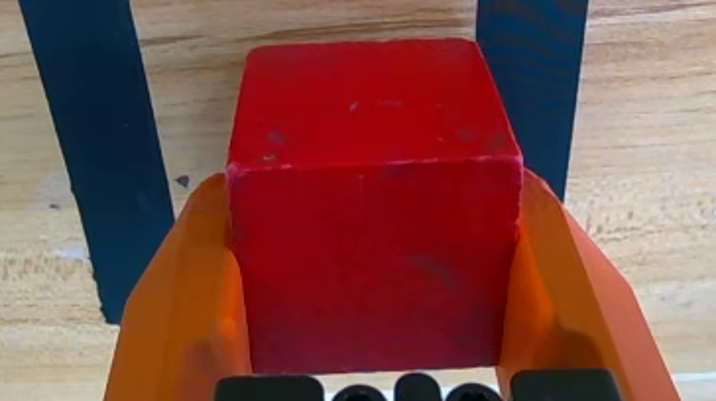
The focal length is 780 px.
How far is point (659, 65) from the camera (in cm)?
14.5
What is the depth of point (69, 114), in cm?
15.1
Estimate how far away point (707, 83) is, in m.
0.147
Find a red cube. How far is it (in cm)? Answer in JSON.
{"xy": [372, 166], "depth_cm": 10.3}
